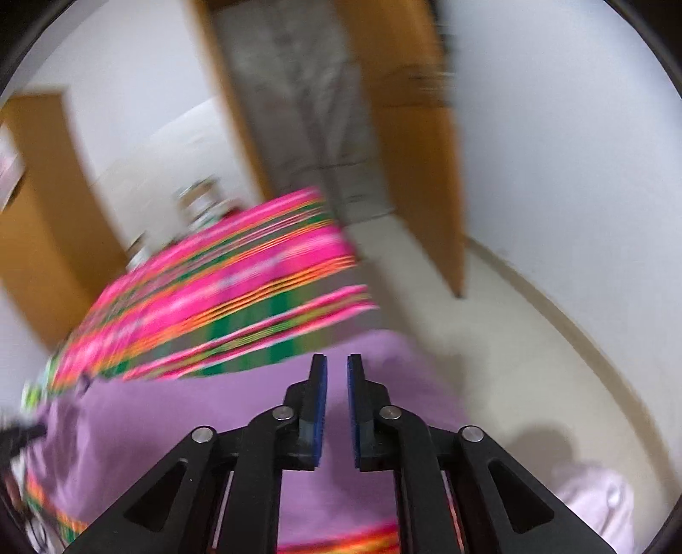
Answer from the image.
Input: What's the distance to the spot at pixel (342, 241) from the camera position? Reply in plain English.
Output: 0.366 m from the camera.
Input: How distant is the spot at pixel (197, 296) from the spot at pixel (231, 191)? Reply in plain English.
Output: The distance is about 1.190 m.
Input: I'm wondering how far the spot at pixel (158, 191) is from the spot at pixel (342, 241). Reply in plain English.
Output: About 1.439 m apart.
Input: Taking the spot at pixel (226, 360) as the reference, how far behind it is the spot at pixel (197, 296) in depth? Reply in plain English.
Output: I'd say 0.120 m.
Input: Depth estimate for the spot at pixel (231, 191), please. Reply in plain English.
Output: Estimated at 1.327 m.
Input: How much distance separates the camera from the spot at pixel (408, 268)? Reply in plain English.
Output: Its depth is about 1.419 m.
Input: camera to the spot at pixel (158, 191) distance pls
Reply in plain English.
Output: Somewhere near 1.185 m.
